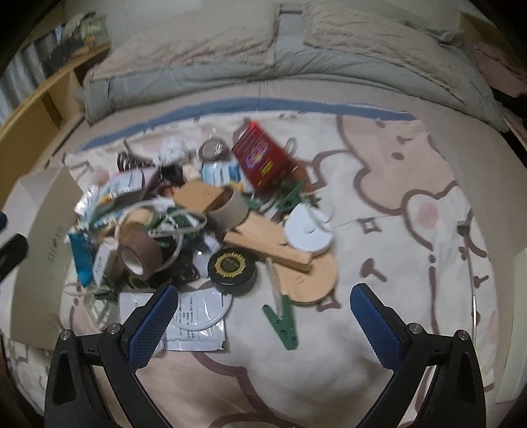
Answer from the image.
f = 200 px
What width must the gripper clear to close on the black round tin? Answer in inches. Number only. -> 1.7
Work out how far the green clothes peg at pixel (283, 324) is from the black round tin at pixel (232, 266). Answer in inches. Number only. -> 2.8
